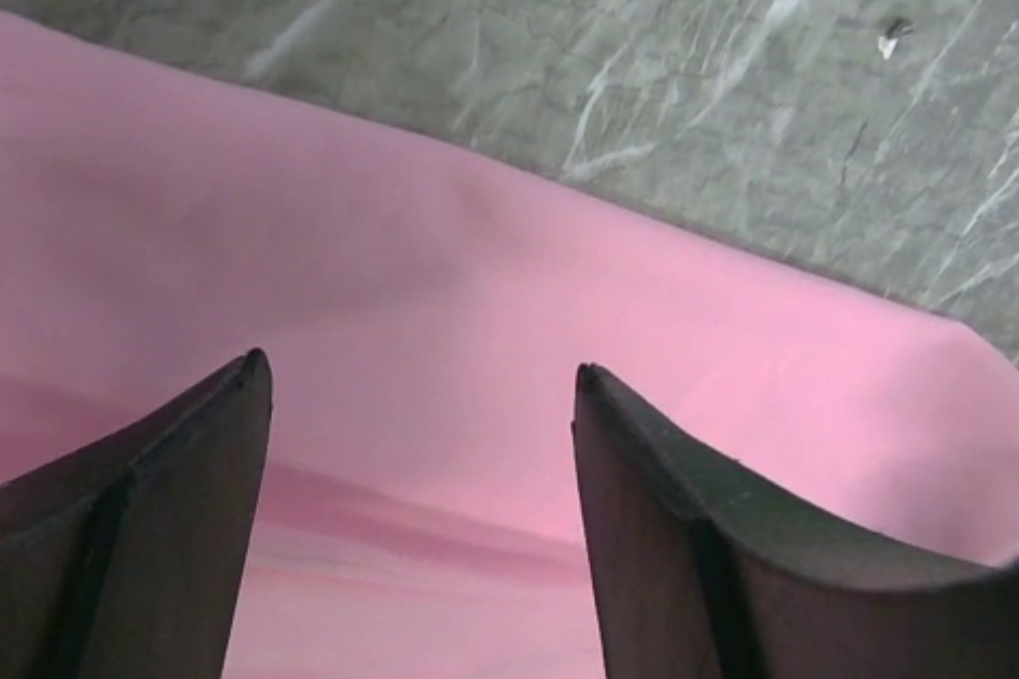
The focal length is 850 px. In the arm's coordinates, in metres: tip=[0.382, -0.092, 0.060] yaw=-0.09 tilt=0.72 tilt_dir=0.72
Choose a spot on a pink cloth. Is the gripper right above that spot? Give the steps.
Pink cloth: pixel (33, 229)
Going straight down, the gripper lands at: (318, 289)
Gap right in the picture: about -0.054 m
Gap up in the picture: about 0.023 m
Picture right, in the arm's axes = (cos(yaw), sin(yaw)) = (cos(-0.09), sin(-0.09)) = (0.996, -0.090)
Picture up, in the arm's axes = (-sin(yaw), cos(yaw)) = (0.090, 0.996)
Move = gap right * picture right + gap up * picture up = -0.054 * (0.996, -0.090) + 0.023 * (0.090, 0.996) = (-0.052, 0.028) m
New position = tip + move = (0.382, -0.092) + (-0.052, 0.028) = (0.330, -0.064) m
Distance to move = sqrt((-0.052)^2 + 0.028^2) = 0.059 m
Lined up (within 0.02 m)? 0.059 >= 0.02, so no
